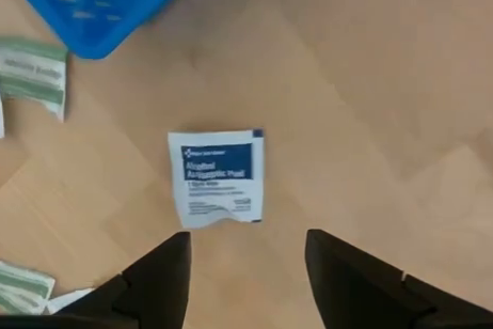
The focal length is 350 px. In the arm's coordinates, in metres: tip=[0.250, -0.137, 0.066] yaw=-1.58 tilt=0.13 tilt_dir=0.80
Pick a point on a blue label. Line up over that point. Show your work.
Blue label: at (215, 176)
Going straight down, the gripper lands at: (251, 184)
Gap right in the picture ≈ -0.019 m
Gap up in the picture ≈ 0.004 m
Picture right, in the arm's axes = (cos(yaw), sin(yaw)) = (cos(-1.58), sin(-1.58)) = (-0.009, -1.000)
Picture up, in the arm's axes = (-sin(yaw), cos(yaw)) = (1.000, -0.009)
Move = gap right × picture right + gap up × picture up = -0.019 × (-0.009, -1.000) + 0.004 × (1.000, -0.009) = (0.004, 0.019) m
New position = tip + move = (0.250, -0.137) + (0.004, 0.019) = (0.254, -0.118) m
Length of the move = √(0.004² + 0.019²) = 0.019 m
Lined up before the move (within 0.02 m)? 0.019 < 0.02, so yes
